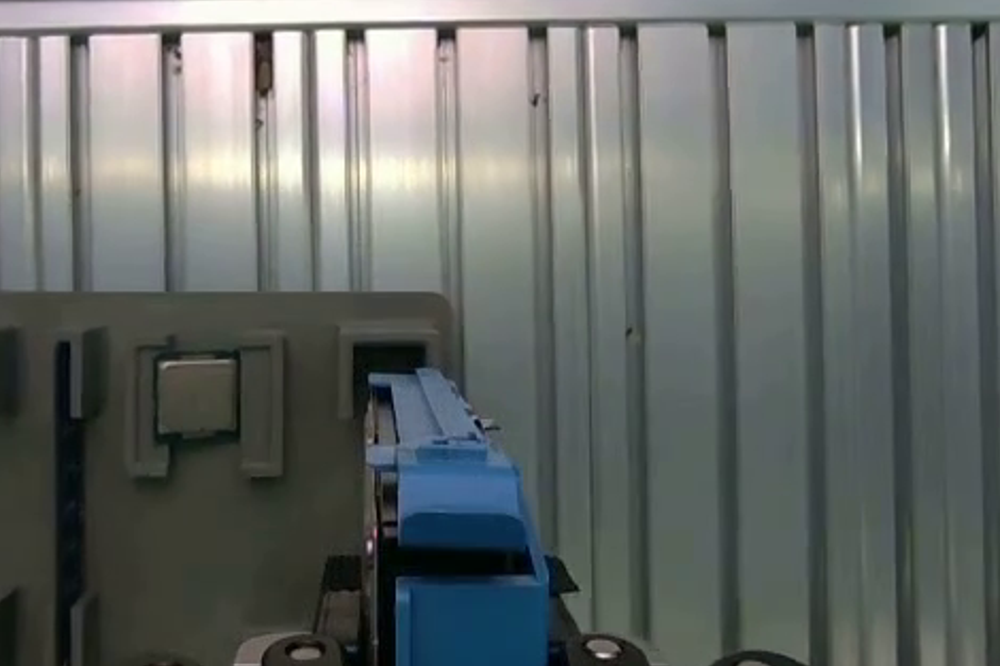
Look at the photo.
closest between the disk at (x=452, y=556) and the fixture plate at (x=186, y=596): the disk
the square metal-capped processor chip at (x=194, y=390) est. width: 33 mm
Euclidean distance the disk at (x=452, y=556) to the fixture plate at (x=186, y=596): 274 mm
distance the tabletop at (x=773, y=279) to the square metal-capped processor chip at (x=194, y=390): 255 mm
